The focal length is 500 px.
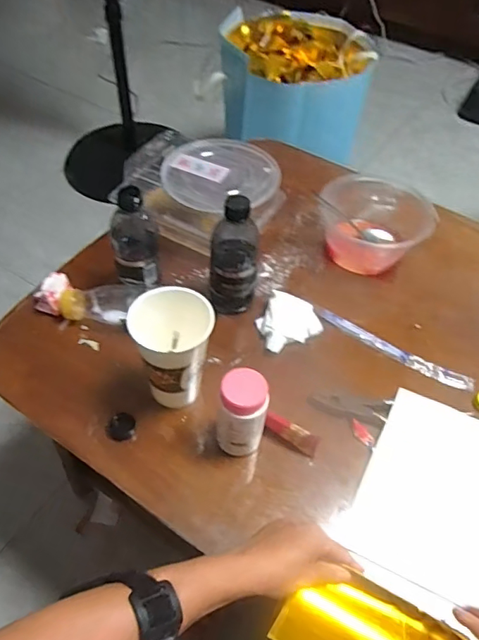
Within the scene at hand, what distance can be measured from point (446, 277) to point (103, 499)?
0.730 metres

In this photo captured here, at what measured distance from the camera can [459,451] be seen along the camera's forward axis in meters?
0.562

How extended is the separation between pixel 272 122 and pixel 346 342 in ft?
2.770

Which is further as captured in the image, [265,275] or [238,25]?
[238,25]

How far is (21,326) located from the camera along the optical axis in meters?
0.654

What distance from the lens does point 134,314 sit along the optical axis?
0.509 m

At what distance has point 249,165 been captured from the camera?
76.3cm

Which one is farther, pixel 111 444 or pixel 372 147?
pixel 372 147

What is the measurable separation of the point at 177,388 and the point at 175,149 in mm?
392

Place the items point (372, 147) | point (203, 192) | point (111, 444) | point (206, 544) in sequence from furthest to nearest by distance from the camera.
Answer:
point (372, 147) → point (203, 192) → point (111, 444) → point (206, 544)

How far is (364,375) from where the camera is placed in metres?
0.630

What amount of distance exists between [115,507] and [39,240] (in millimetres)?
885

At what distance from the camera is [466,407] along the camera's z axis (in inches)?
23.78

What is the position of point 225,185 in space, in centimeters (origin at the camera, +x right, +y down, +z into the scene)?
(-2.2, -18.9, 74.6)

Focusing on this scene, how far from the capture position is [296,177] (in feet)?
2.973

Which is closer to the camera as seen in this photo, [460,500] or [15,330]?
[460,500]

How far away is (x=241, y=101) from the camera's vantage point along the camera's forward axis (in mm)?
1307

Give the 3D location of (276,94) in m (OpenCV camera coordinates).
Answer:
(0.087, -0.538, 1.304)

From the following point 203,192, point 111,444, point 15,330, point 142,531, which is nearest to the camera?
point 111,444

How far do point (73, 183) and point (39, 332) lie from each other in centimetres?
110.9

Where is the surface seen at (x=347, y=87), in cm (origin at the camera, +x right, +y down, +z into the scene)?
(26.4, -56.3, 132.9)

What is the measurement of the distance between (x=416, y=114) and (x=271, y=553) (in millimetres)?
1914

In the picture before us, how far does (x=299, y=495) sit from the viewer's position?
1.754ft
